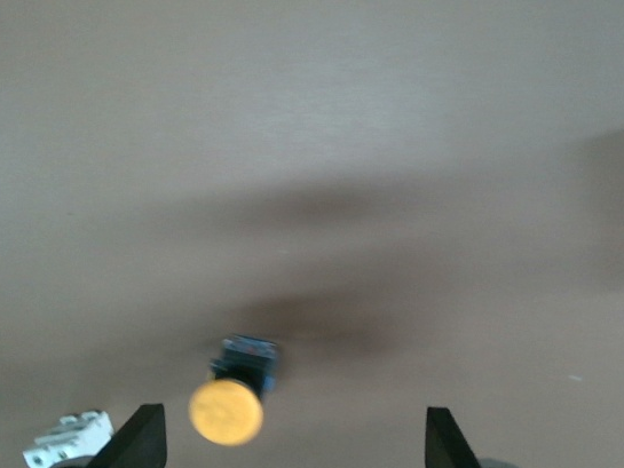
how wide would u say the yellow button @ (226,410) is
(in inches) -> 1.6in
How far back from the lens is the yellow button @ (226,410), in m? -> 0.247m
